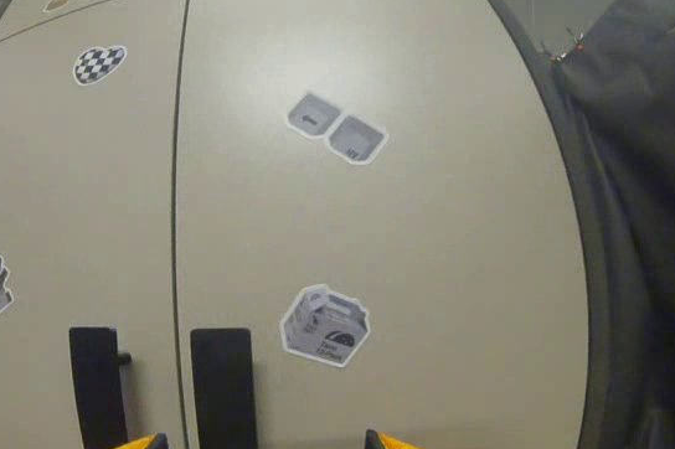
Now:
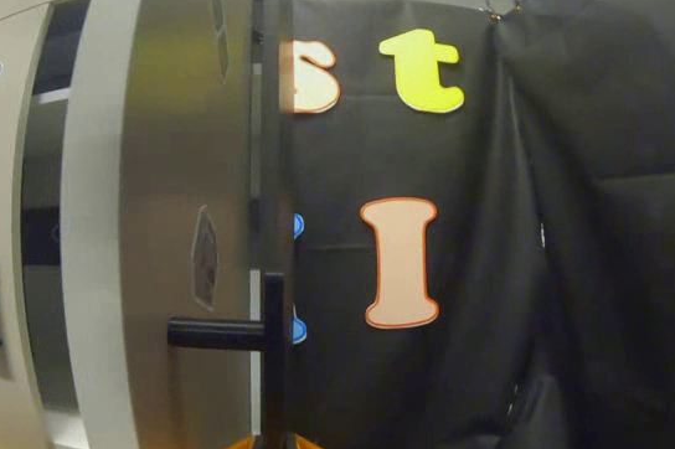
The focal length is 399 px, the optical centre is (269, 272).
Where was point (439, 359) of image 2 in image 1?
hidden
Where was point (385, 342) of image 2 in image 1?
hidden
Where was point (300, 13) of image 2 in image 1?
hidden
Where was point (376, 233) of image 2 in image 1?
hidden
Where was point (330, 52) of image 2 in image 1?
hidden
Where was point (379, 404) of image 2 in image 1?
out of view
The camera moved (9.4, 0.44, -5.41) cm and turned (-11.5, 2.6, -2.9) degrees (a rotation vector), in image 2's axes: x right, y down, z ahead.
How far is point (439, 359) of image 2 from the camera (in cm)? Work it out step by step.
In image 1: hidden, so can't triangulate
Depth by eye ~ 41.4 cm
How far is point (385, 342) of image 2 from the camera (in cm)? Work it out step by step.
In image 1: hidden, so can't triangulate
Depth by eye ~ 41.9 cm
